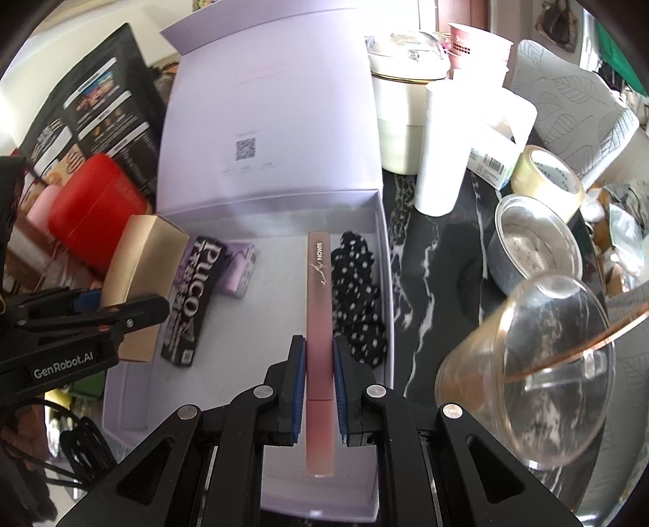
Q: what depth is the slim pink case at x=319, y=324 at
Answer in centimetres. Digits only.
A: 12.3
Q: Guess how far the spot at pixel x=149, y=430 is from the lens. Answer in centimetres. Digits only.
A: 17.0
Q: Which is further into the scene, the spot at pixel x=212, y=227 or the spot at pixel x=207, y=384?
A: spot at pixel x=212, y=227
Q: How far from the camera would you say the small lilac carton at x=239, y=270 is (centimetres)? Digits only.
A: 21.5
Q: Length of the straight line joining the spot at pixel x=212, y=227 and the slim pink case at x=319, y=324 (centimetres)? Digits only.
A: 17.1
Q: Checking: how far is the spot at pixel x=471, y=376 from my camera right now (centimetres)? Digits only.
A: 9.3
